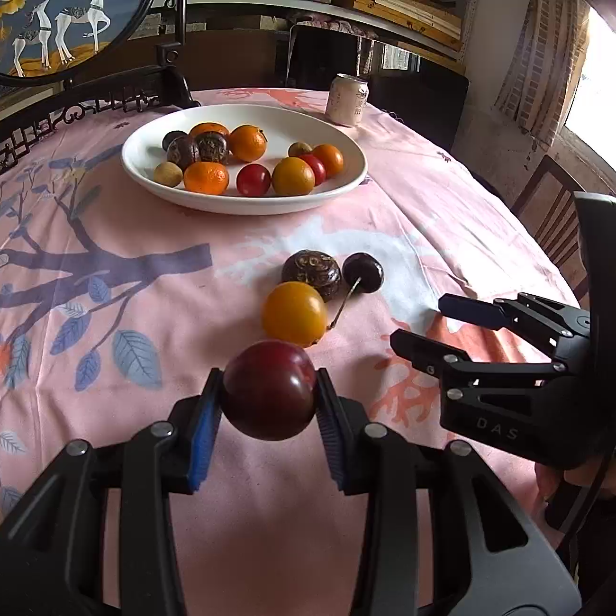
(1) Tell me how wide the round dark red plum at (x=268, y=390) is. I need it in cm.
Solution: 3.4 cm
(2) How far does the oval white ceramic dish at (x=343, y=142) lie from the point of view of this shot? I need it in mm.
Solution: 304 mm
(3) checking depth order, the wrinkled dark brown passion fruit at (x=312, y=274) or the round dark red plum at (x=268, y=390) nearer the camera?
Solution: The round dark red plum
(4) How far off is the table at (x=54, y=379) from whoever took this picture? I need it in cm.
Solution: 13.8 cm
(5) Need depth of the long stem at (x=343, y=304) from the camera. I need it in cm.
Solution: 18.7 cm
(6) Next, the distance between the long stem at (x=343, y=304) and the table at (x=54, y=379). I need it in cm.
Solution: 19.1 cm
